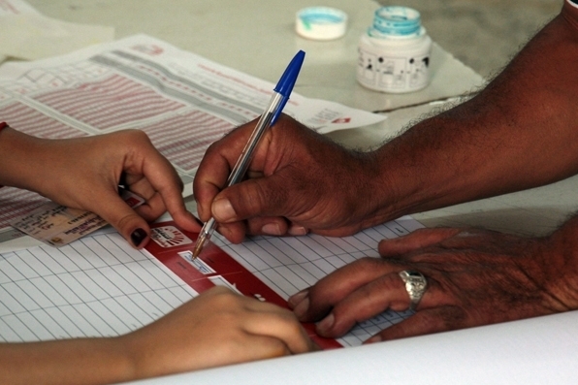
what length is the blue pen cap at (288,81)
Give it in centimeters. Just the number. 5.1
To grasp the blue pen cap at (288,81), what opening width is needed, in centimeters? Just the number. 1.0
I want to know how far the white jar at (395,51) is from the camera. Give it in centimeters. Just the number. 109.4
